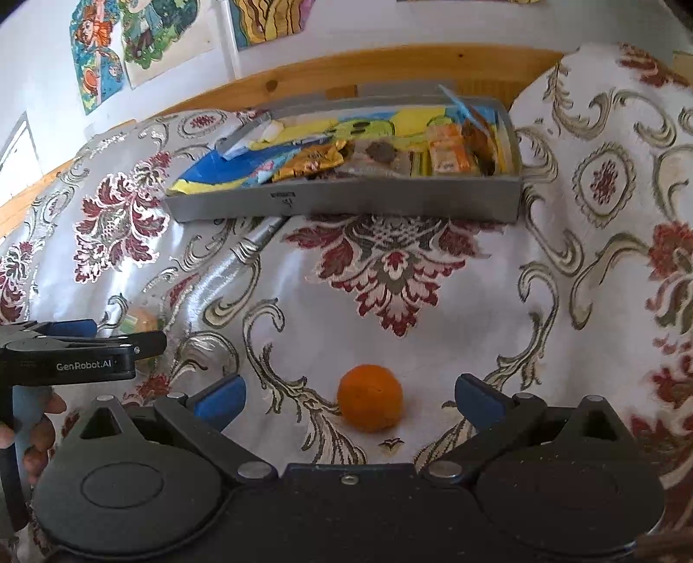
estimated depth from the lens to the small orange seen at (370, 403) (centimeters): 17
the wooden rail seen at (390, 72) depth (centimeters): 37
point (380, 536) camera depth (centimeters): 4
